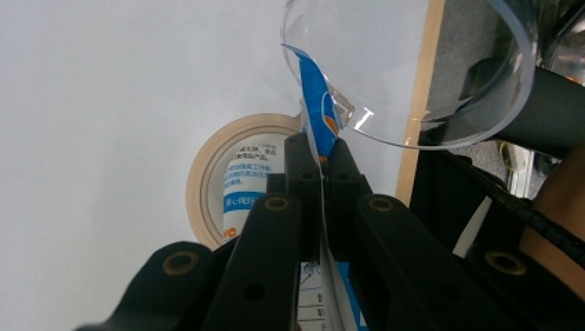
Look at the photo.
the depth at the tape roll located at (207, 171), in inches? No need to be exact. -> Its depth is about 5 in.
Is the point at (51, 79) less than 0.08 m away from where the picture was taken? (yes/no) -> No
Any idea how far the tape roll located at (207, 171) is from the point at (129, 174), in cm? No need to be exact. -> About 11 cm, straight-line.
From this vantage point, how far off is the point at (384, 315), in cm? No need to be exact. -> Roughly 6 cm.
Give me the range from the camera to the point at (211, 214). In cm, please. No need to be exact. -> 14 cm.
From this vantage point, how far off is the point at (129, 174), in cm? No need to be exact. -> Around 21 cm.
